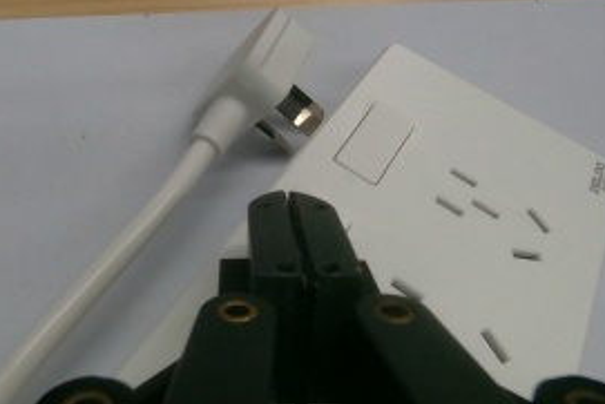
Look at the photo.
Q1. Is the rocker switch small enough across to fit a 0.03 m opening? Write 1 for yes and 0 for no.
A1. 1

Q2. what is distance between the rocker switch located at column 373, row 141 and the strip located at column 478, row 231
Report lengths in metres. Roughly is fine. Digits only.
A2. 0.04

